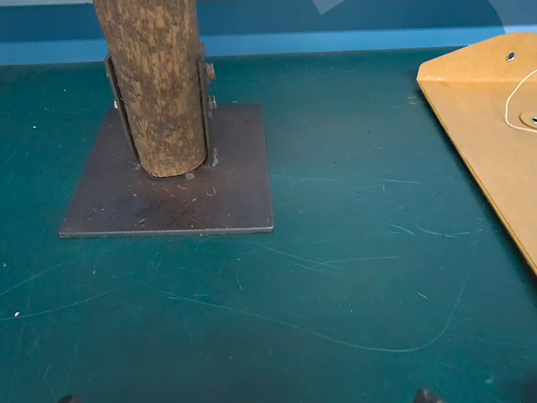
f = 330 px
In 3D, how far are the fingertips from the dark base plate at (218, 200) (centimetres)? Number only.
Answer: 15.2
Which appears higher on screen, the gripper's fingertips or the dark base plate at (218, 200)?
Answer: the dark base plate at (218, 200)
